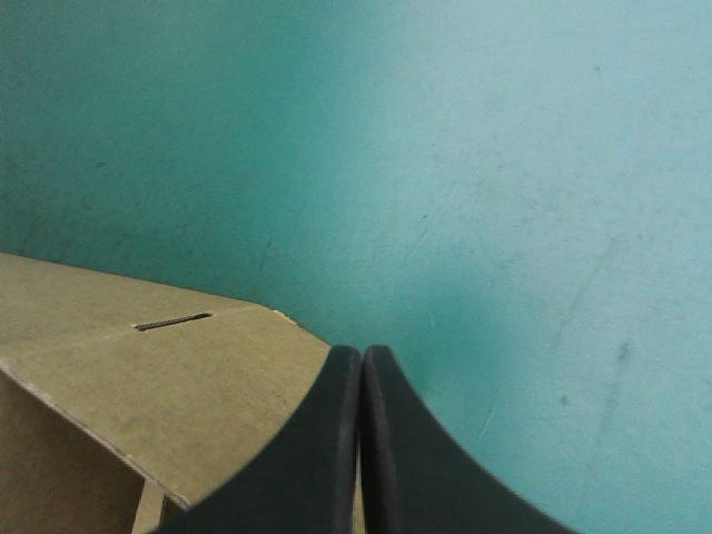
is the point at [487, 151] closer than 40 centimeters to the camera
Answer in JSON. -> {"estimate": true}
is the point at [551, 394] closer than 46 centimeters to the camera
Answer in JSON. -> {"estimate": true}
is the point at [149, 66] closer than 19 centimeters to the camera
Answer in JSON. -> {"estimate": false}
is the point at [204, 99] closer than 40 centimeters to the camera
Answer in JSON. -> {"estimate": true}
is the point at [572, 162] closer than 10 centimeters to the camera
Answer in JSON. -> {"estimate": false}
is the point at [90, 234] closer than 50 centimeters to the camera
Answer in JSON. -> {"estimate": true}
